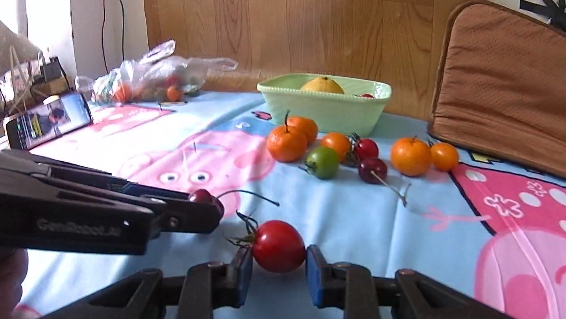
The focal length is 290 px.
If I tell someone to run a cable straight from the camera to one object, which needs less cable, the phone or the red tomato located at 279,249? the red tomato
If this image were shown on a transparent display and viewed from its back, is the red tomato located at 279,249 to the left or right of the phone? left
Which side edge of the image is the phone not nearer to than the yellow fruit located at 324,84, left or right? right
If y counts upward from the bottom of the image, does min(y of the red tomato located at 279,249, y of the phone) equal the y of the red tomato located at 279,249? yes
